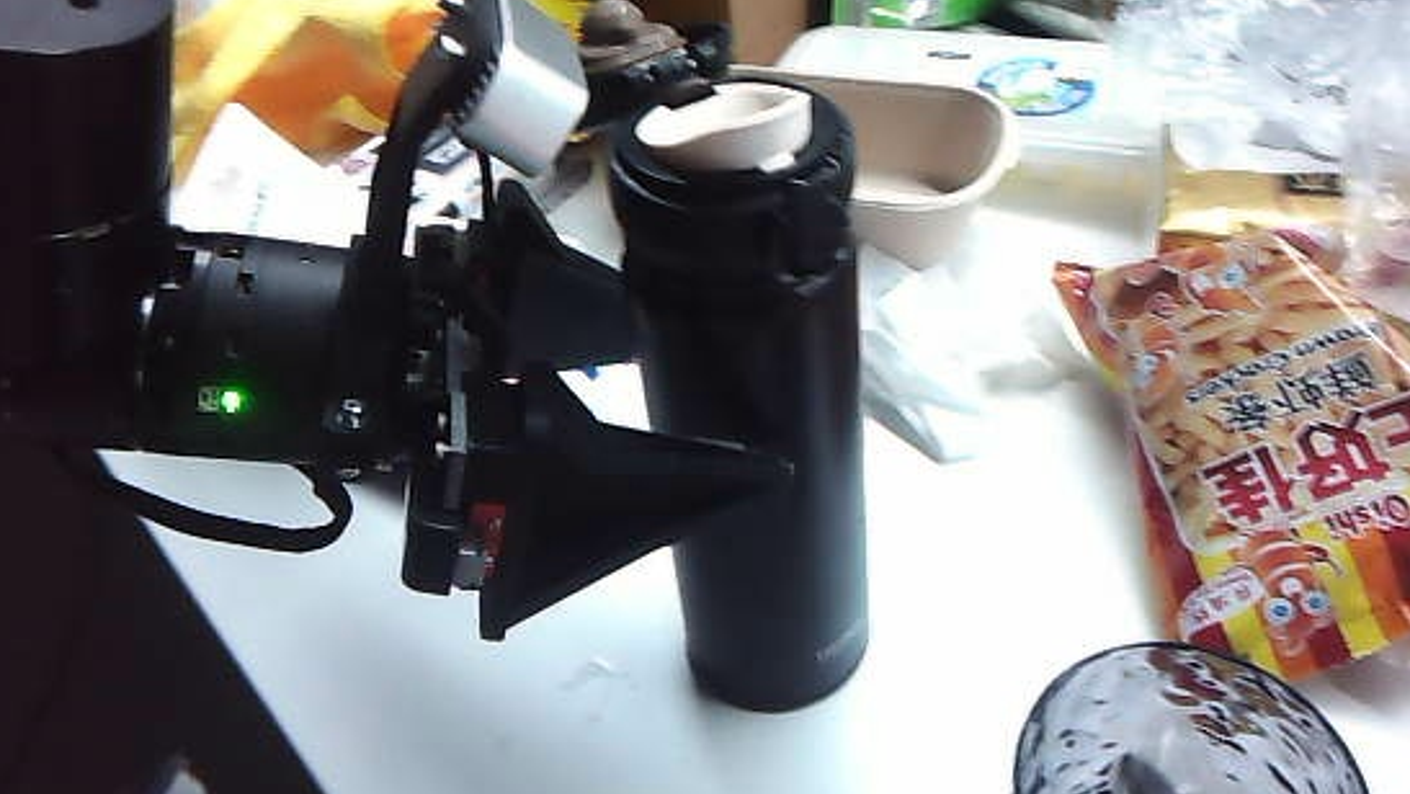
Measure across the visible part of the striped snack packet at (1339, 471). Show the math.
Actual size ≈ 14.3 cm
Edges: (1263, 232), (1393, 639)
Size in the image = √((1393 − 1263)² + (639 − 232)²) = 427 px
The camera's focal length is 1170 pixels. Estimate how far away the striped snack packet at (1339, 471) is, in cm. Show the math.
Depth = focal length × actual size / size in the image = 1170 × 14.3 / 427 = 39.2 cm
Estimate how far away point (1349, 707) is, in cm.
37.7
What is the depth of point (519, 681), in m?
0.406
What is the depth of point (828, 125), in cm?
27.9
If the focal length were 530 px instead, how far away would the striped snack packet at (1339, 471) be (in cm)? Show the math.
Depth = focal length × actual size / size in the image = 530 × 14.3 / 427 = 17.7 cm
